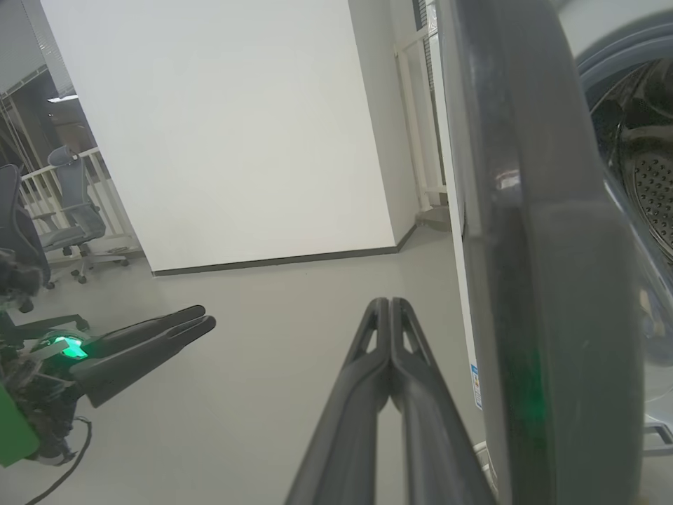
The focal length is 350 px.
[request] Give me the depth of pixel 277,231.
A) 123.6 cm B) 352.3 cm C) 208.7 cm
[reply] C
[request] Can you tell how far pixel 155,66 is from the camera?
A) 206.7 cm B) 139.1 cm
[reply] A
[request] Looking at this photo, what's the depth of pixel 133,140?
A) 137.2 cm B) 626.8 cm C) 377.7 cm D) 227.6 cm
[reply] D
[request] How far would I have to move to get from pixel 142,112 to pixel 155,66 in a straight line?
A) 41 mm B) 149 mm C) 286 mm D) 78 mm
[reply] C
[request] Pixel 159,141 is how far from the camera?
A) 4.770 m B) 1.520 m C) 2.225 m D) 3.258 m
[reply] C
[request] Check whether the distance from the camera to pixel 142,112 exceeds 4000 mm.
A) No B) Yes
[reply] A
